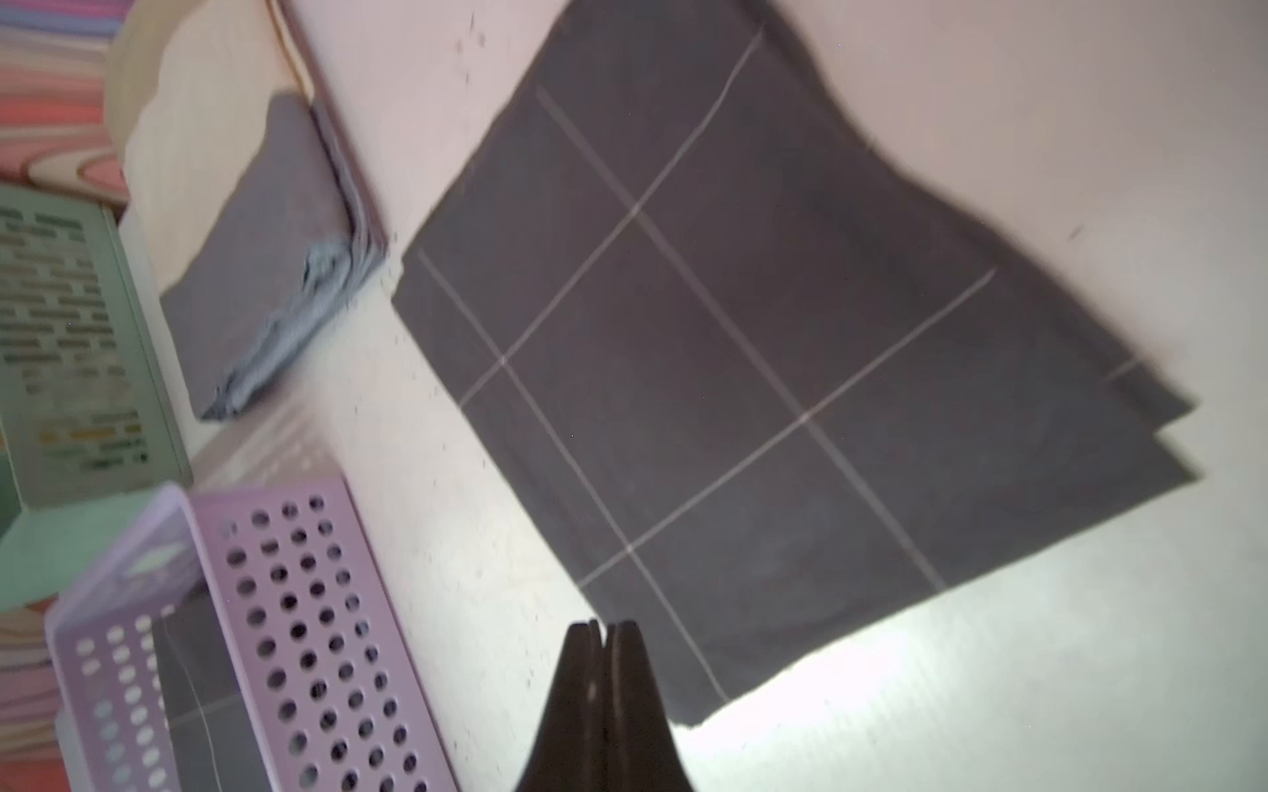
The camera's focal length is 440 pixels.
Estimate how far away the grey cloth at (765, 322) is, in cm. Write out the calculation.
Actual span ~ 20.1 cm
Opposite edges: (519, 498), (939, 200)
Apparent span = sqrt((939 - 519)**2 + (498 - 200)**2) = 515 px
Depth = focal length * actual span / apparent span = 440 * 20.1 / 515 = 17.2 cm
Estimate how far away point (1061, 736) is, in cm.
14.1
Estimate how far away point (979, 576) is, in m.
0.145
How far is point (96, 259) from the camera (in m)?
0.385
